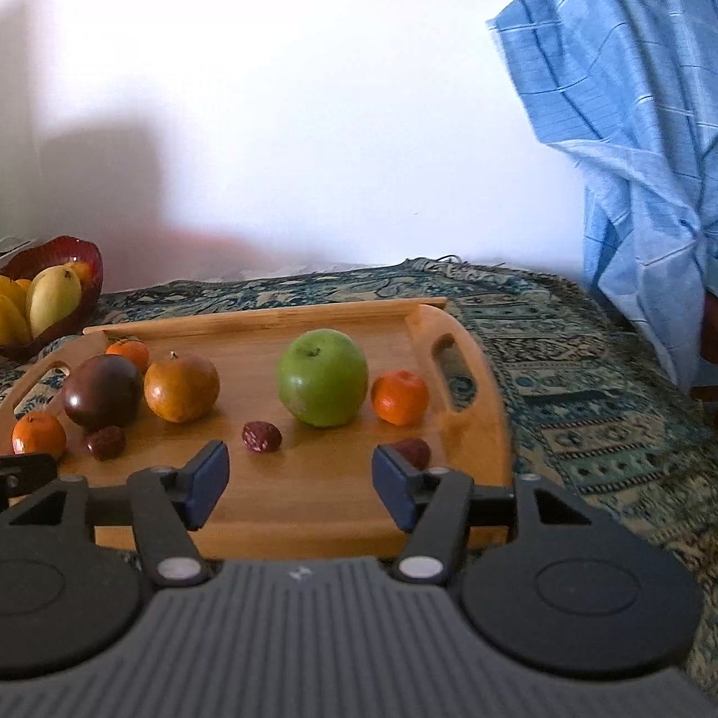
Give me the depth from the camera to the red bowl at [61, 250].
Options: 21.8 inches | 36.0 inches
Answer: 21.8 inches
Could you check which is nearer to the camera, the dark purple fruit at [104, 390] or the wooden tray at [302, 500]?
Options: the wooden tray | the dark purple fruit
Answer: the wooden tray
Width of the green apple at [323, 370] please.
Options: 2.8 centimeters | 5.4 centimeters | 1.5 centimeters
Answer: 5.4 centimeters
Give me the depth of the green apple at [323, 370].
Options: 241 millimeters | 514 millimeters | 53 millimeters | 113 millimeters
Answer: 241 millimeters
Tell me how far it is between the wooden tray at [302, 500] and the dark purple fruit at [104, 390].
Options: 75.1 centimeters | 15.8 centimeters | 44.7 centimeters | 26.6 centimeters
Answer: 15.8 centimeters
